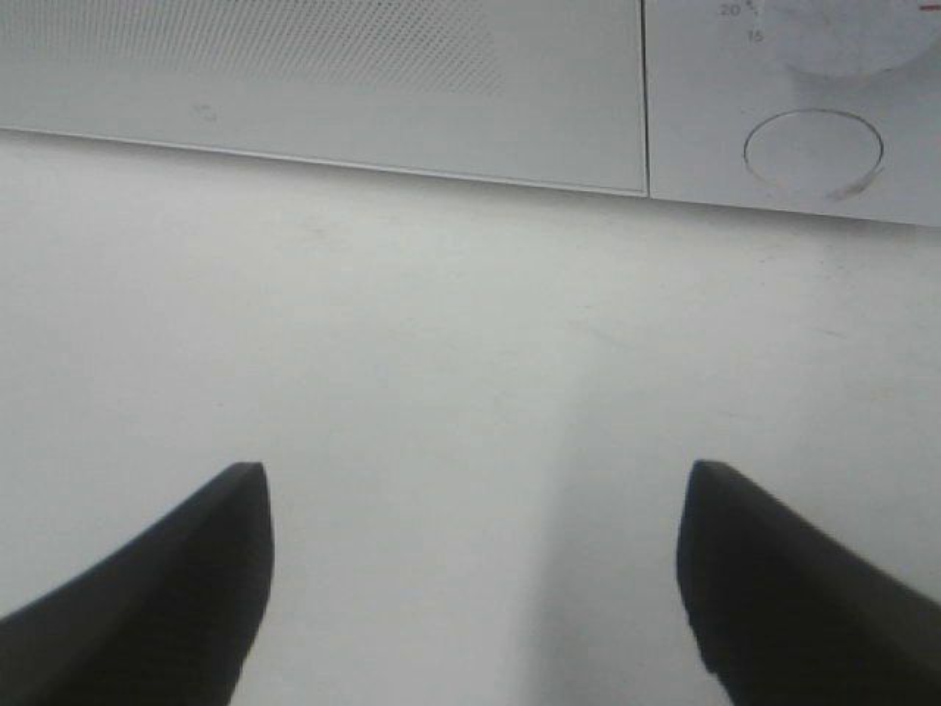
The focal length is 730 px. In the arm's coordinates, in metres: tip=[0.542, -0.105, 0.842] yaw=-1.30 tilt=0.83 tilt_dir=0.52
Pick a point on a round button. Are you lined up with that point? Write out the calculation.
Round button: at (821, 153)
Where the gripper would land if lowered straight down: (557, 578)
Gap right in the image ≈ 0.086 m
Gap up in the image ≈ 0.111 m
Image right, in the arm's axes = (cos(yaw), sin(yaw)) = (cos(-1.30), sin(-1.30)) = (0.267, -0.964)
Image up, in the arm's axes = (-sin(yaw), cos(yaw)) = (0.964, 0.267)
Move = gap right · image right + gap up · image up = 0.086 · (0.267, -0.964) + 0.111 · (0.964, 0.267) = (0.130, -0.053) m
Target = tip + move = (0.542, -0.105) + (0.130, -0.053) = (0.672, -0.158) m
Length of the move = √(0.130² + (-0.053)²) = 0.140 m
Lined up (within 0.02 m)? 0.140 ≥ 0.02, so no
